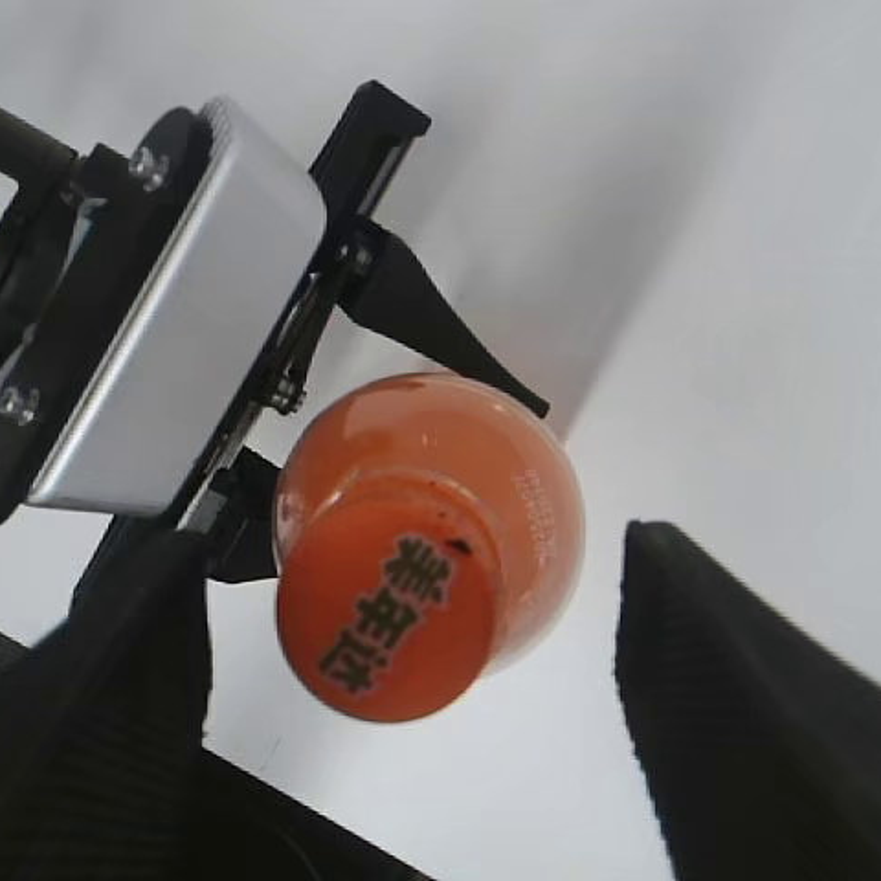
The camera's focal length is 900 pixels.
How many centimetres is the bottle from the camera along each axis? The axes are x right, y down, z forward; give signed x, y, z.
(0.1, 1.5, 11.6)

